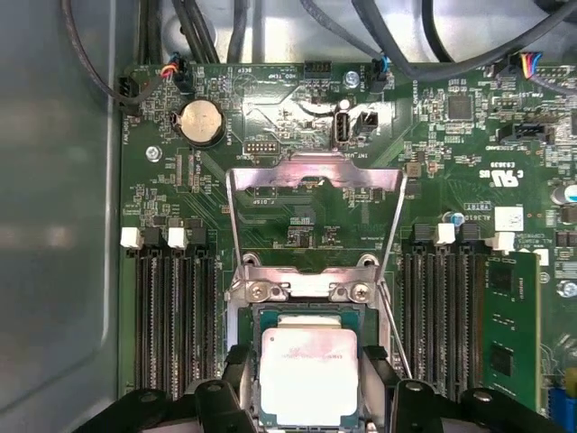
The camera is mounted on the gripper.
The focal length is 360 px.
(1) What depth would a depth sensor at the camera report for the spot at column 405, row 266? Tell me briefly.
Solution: Roughly 165 mm from the viewpoint.
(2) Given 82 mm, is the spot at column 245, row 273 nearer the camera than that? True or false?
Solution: false
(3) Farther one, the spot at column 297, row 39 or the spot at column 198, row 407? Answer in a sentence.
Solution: I'd go with the spot at column 297, row 39.
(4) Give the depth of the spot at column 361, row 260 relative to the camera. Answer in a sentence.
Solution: The camera is 166 mm from the spot at column 361, row 260.
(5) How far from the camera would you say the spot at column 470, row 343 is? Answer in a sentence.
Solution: The spot at column 470, row 343 sits about 162 mm away.
